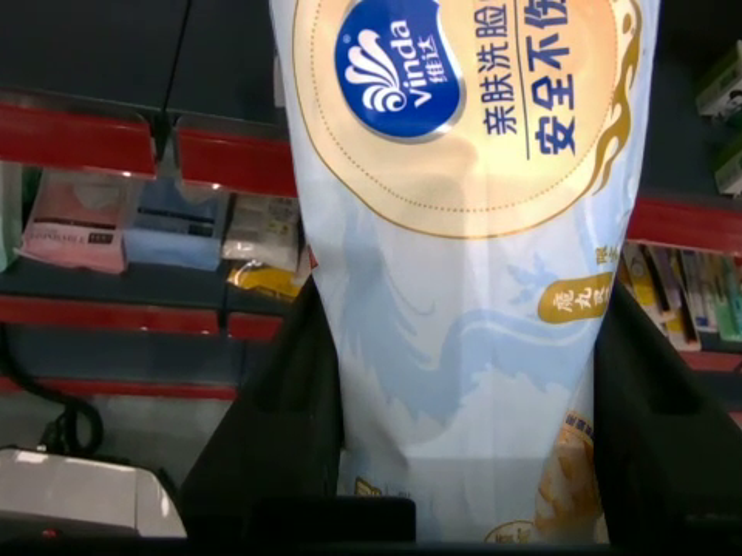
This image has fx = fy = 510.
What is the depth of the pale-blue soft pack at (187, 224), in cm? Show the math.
True span ~ 11.3 cm
Opposite edges: (133, 217), (222, 230)
Span in the image = sqrt((222 - 133)**2 + (230 - 217)**2) = 90 px
Depth = focal length * true span / span in the image = 510 * 11.3 / 90 = 64.0 cm
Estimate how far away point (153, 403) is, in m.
1.067
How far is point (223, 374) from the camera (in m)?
1.040
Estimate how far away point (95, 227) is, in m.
0.655
